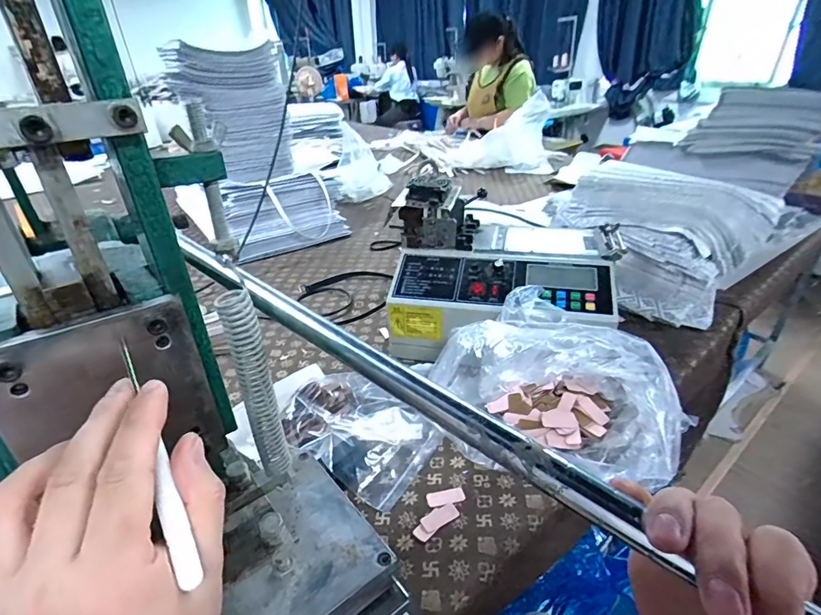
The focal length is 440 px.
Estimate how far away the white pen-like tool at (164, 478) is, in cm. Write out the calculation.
Edges: (124, 340), (193, 590)
True size across the line of sight ≈ 12.9 cm
Apparent size = √((193 - 124)² + (590 - 340)²) = 259 px
Distance = focal length × true size / apparent size = 440 × 12.9 / 259 = 21.9 cm
